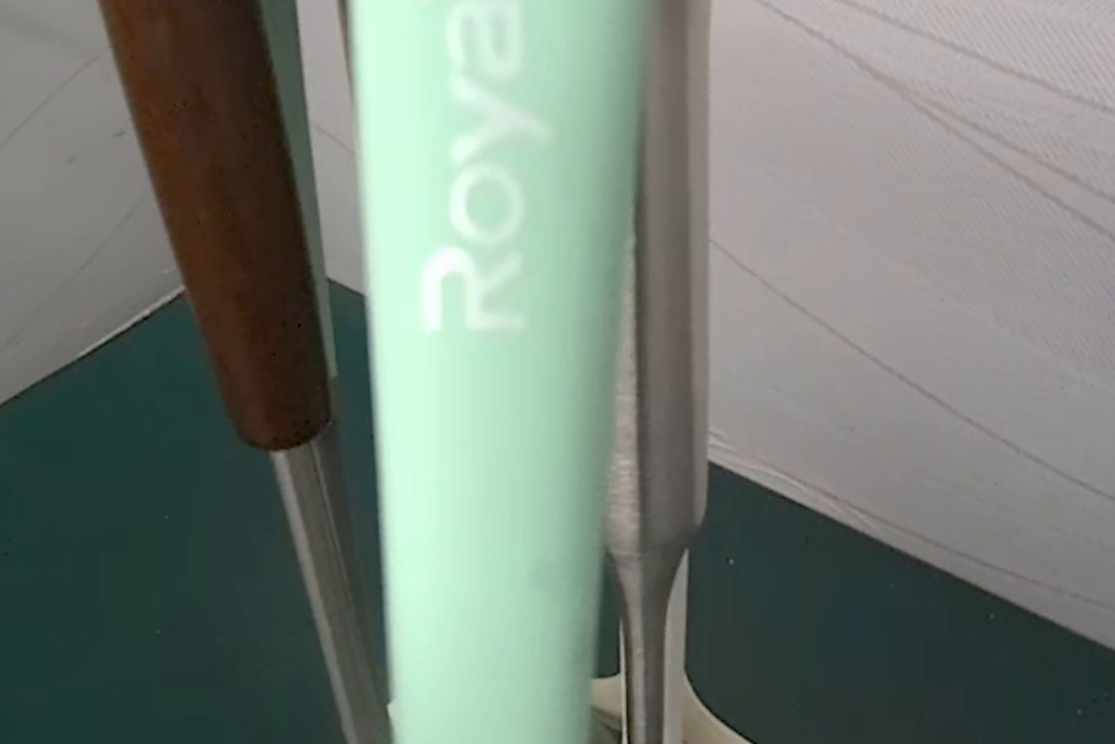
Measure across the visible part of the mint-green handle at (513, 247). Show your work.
True size: about 1.4 cm
Endpoints: (367, 247), (625, 247)
Size in the image = 625 - 367 = 258 px
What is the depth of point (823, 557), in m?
0.604
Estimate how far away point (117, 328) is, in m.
0.851
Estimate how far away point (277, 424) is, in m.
0.190
